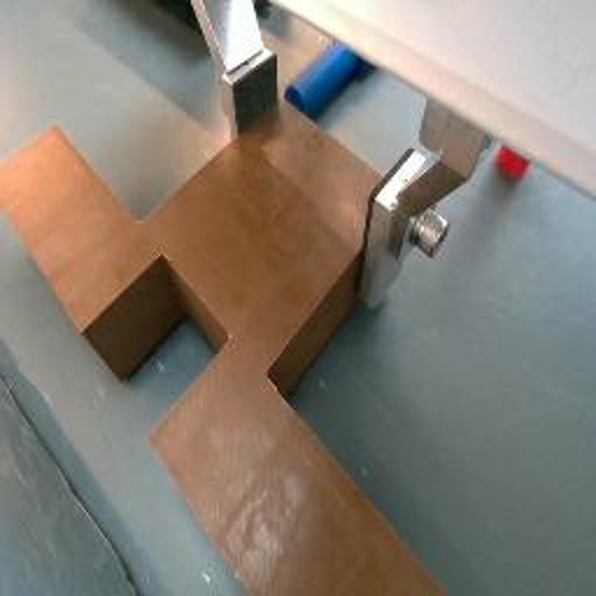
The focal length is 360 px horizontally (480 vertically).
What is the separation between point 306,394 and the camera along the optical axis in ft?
0.439

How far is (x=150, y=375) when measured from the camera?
137 mm

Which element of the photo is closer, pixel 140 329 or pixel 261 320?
pixel 261 320

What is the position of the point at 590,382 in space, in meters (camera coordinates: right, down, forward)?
(0.111, 0.024, 0.134)

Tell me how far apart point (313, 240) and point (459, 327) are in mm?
66

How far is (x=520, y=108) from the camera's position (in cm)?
6.0

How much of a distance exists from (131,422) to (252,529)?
0.208ft

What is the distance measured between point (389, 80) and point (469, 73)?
0.152 meters

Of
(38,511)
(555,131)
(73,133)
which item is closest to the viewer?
(555,131)

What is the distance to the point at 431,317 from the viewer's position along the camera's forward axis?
0.145 metres

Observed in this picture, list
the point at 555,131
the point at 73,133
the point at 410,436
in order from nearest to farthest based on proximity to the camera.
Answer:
the point at 555,131
the point at 410,436
the point at 73,133

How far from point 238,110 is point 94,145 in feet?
0.299

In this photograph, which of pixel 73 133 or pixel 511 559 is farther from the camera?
pixel 73 133

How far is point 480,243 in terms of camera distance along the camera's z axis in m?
0.160

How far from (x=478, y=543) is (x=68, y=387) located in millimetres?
148

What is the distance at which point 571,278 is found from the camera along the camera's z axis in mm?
153

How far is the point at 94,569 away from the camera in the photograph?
0.103m

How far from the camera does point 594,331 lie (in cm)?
14.3

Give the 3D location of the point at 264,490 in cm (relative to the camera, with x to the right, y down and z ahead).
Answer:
(-0.7, 3.7, 9.3)

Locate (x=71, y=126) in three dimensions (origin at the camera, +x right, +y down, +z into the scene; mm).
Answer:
(-118, -68, 192)

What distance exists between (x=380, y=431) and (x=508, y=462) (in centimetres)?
4.4

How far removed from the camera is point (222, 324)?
4.45 inches

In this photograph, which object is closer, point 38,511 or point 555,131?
point 555,131
